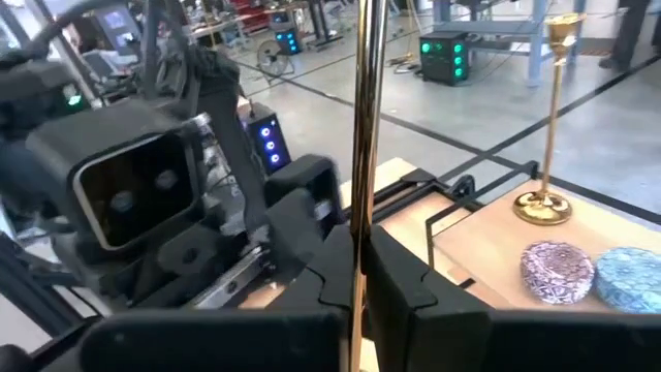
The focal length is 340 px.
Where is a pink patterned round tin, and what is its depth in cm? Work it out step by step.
Location: (556, 265)
Edges: (557, 242), (557, 303)
Size in pixels = 303 - 242 = 61 px
Actual size: about 6.3 cm
Depth = focal length * actual size / size in pixels = 340 * 6.3 / 61 = 35.1 cm
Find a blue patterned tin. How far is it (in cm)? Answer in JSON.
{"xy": [627, 283], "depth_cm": 30.2}
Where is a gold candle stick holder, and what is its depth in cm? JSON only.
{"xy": [542, 208], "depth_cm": 44.3}
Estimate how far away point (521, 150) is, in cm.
228.9
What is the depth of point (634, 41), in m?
3.247
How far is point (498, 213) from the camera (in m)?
0.464
